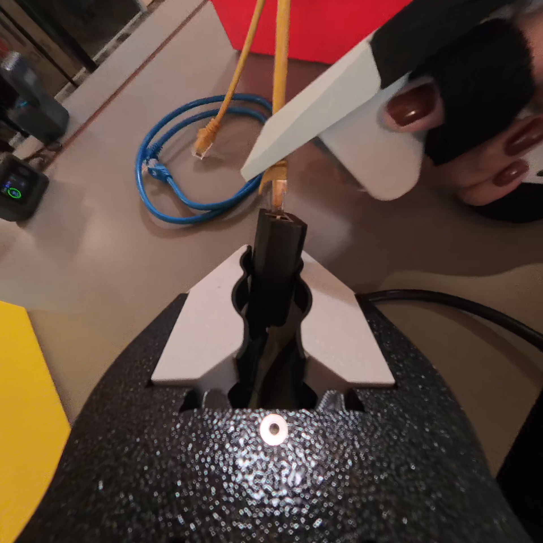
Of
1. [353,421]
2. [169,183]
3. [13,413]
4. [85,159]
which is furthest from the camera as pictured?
[85,159]

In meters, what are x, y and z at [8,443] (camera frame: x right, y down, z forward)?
(-0.153, 0.100, 0.132)

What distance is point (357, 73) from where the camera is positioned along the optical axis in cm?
7.5

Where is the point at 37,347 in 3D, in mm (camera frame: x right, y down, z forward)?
(-213, 69, 207)

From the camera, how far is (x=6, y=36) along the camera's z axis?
7.489 ft

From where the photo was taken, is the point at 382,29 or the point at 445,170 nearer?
the point at 382,29

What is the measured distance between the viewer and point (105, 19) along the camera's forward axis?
270.6 cm

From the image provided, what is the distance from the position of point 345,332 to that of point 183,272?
0.155 metres

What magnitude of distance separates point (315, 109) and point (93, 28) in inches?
171.17

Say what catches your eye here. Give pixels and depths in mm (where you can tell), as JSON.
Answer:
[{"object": "black cable", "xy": [457, 301]}, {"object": "small black switch", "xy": [278, 249], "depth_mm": 101}, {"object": "red bin", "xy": [308, 27], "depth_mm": 212}, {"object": "yellow ethernet cord", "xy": [277, 188]}, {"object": "coiled blue cord", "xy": [182, 202]}]

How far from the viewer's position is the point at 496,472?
3.78 inches

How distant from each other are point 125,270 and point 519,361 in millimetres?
281

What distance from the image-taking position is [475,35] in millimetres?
69

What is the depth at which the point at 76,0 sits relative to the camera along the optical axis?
2.512 m

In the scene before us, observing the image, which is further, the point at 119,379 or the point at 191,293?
the point at 191,293

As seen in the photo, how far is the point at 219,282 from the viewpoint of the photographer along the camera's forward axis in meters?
0.101

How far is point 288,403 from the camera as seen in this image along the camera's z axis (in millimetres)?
131

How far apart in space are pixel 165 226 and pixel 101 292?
86mm
